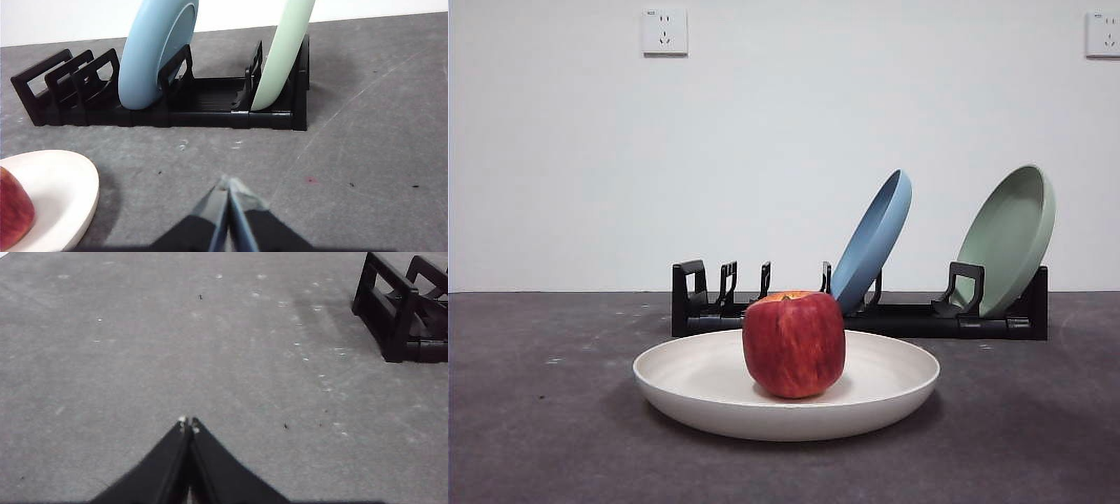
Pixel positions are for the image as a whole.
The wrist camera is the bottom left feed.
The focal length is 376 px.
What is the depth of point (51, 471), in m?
0.267
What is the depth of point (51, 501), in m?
0.247
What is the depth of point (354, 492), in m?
0.257
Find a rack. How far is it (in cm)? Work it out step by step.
Location: (403, 312)
Edge pixels: (400, 271), (400, 362)
Apparent span = 362 - 271 = 91 px
Real span ≈ 9.3 cm
Depth = focal length · real span / apparent span = 376 · 9.3 / 91 = 38.4 cm
